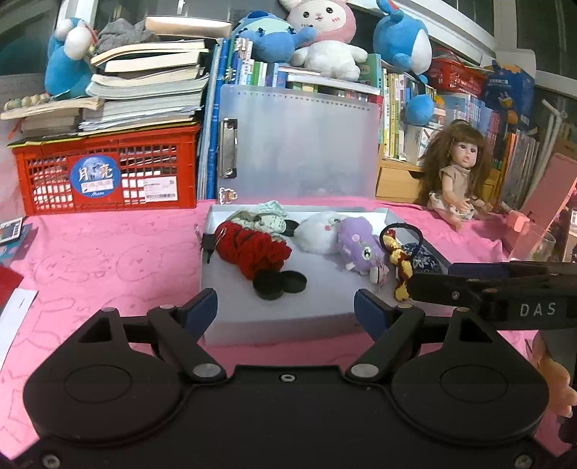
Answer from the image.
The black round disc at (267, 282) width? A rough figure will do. 3cm.
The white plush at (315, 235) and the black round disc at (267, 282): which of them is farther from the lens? The white plush.
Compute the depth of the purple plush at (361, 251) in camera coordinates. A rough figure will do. 31cm.
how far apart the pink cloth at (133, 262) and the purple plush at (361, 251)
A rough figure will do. 27cm.
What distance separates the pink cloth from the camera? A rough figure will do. 29cm.
